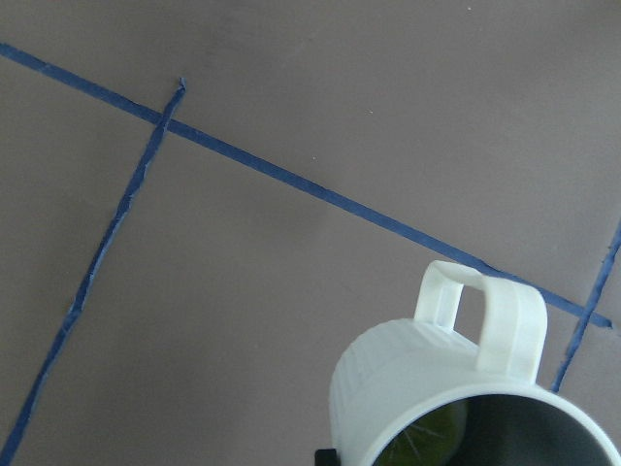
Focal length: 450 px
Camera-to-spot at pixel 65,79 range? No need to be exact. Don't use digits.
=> Thirty-four centimetres
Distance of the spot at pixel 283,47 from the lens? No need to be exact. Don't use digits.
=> Thirty-six centimetres
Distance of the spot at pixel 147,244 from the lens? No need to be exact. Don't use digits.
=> Thirty-five centimetres
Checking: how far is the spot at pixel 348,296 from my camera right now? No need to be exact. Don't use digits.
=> Thirty-eight centimetres
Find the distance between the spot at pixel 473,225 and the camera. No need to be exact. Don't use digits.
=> Thirty-nine centimetres
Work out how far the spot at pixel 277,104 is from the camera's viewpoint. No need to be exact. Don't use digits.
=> Thirty-six centimetres
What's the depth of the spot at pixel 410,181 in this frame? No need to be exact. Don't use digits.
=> Thirty-eight centimetres
